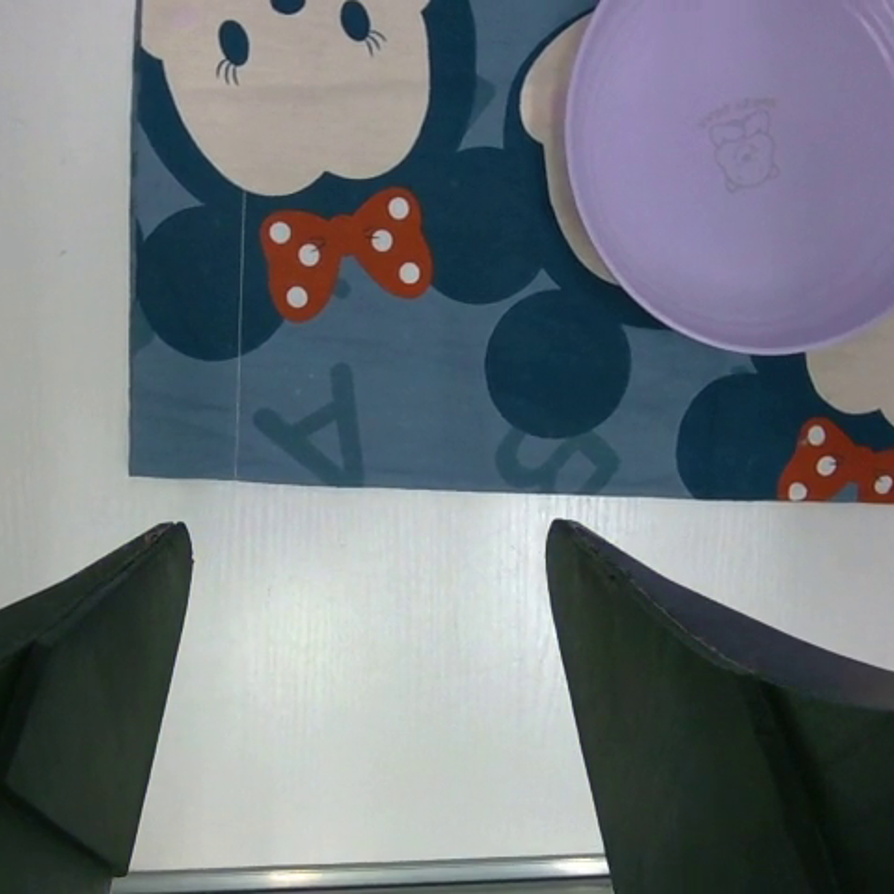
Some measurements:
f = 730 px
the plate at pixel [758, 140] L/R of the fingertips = right
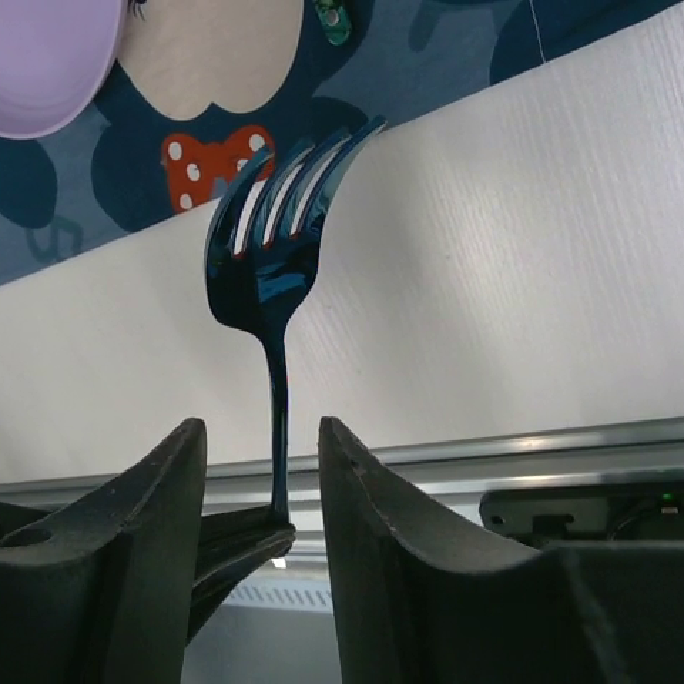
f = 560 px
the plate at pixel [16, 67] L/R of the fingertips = left
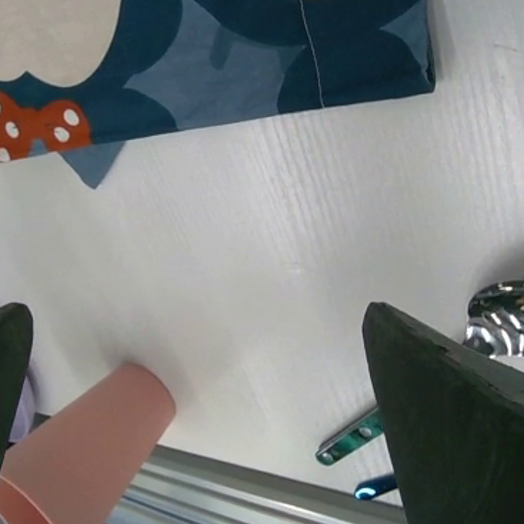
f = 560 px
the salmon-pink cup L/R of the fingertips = left
